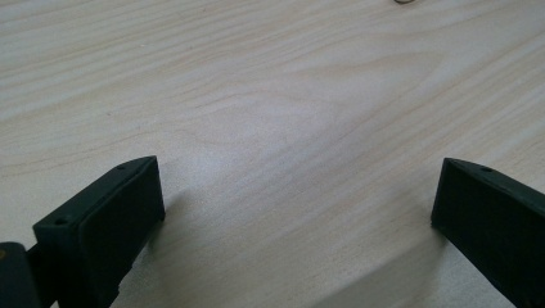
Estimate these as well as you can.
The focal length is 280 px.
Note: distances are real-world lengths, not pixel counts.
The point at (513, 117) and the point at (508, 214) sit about 8 centimeters from each other.
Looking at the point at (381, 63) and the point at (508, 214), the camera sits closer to the point at (508, 214).
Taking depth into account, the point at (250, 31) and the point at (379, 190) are 10 centimeters apart.
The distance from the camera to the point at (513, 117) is 12 centimeters.
